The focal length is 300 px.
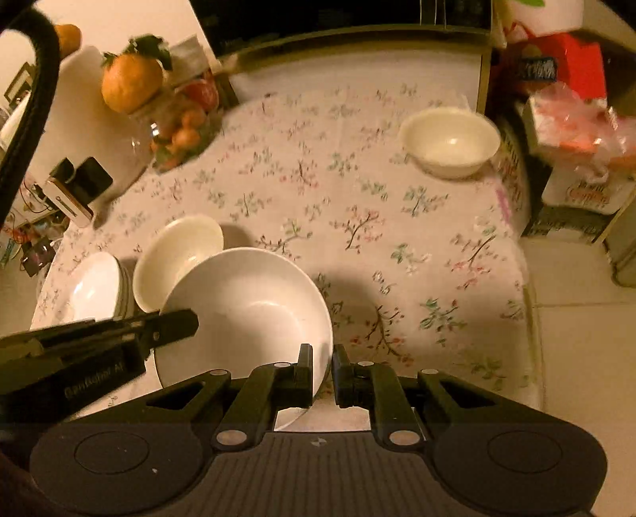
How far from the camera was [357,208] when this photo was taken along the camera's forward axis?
0.983ft

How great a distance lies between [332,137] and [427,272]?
23.3cm

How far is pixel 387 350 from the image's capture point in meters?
0.23

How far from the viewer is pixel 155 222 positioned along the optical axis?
14.43 inches

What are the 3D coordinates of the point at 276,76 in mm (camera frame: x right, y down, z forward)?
(-82, -371, 438)

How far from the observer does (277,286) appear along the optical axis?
0.18 metres

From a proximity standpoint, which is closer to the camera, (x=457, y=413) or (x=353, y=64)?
(x=457, y=413)

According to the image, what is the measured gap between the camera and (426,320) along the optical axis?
231mm

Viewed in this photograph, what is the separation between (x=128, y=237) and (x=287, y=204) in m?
0.25

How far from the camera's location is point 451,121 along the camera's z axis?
29.6 cm

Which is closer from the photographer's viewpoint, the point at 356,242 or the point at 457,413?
the point at 457,413

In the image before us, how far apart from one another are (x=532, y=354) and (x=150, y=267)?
15.06 inches

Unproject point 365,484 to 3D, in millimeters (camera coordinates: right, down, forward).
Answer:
(8, 36, 42)

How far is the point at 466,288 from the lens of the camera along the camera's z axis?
0.23 metres

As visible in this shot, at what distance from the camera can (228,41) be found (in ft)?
1.09

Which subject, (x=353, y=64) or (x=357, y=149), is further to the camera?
(x=353, y=64)

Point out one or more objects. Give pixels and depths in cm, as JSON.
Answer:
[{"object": "white bowl", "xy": [247, 310], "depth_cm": 18.2}]

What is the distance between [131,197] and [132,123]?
130 mm
